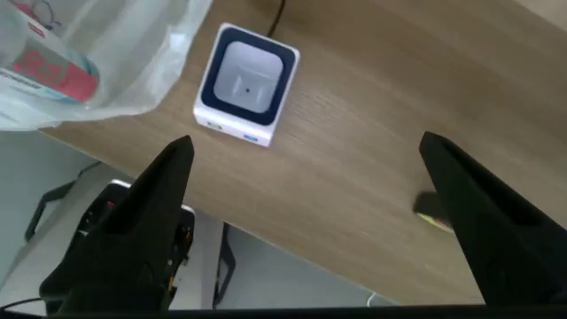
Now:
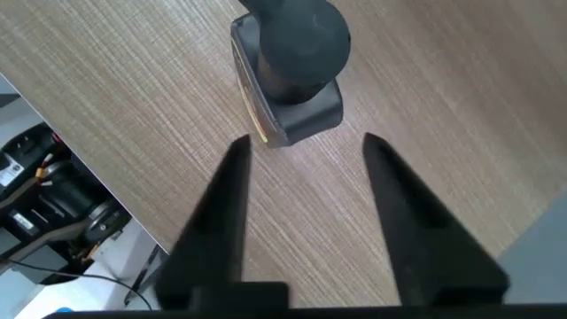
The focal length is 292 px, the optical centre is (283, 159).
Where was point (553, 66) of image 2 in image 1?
[547, 98]
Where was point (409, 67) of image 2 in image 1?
[472, 142]
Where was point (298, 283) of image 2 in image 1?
[464, 285]
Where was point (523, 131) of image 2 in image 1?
[547, 142]
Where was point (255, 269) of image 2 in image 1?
[440, 288]
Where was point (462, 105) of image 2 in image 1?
[508, 146]
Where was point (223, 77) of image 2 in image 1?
[384, 197]
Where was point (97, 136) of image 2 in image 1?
[339, 259]
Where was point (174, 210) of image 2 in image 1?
[390, 277]
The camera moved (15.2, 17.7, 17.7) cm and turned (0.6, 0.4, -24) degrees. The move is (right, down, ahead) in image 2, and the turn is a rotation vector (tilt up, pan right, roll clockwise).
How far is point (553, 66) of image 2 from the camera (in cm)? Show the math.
Same point in image 1: (547, 98)
Lens distortion: small
Without the rotation = (547, 98) rotated by (-0.6, -0.4, 24) degrees = (545, 213)
Shift in y = 213 - 66 = 147 px
Pixels from centre = 213 - 159 = 54 px
Depth = (focal length × move down - pixels from centre × move ahead) / shift = (292 × 17.7 - 54 × 17.7) / 147 = (5168.4 - 955.8) / 147 = 4212.6 / 147 = 28.7 cm
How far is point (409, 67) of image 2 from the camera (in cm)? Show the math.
Same point in image 1: (472, 142)
Lens distortion: small
Without the rotation = (472, 142) rotated by (-0.6, -0.4, 24) degrees = (459, 223)
Shift in y = 223 - 67 = 156 px
Pixels from centre = 223 - 159 = 64 px
Depth = (focal length × move down - pixels from centre × move ahead) / shift = (292 × 17.7 - 64 × 17.7) / 156 = (5168.4 - 1132.8) / 156 = 4035.6 / 156 = 25.9 cm
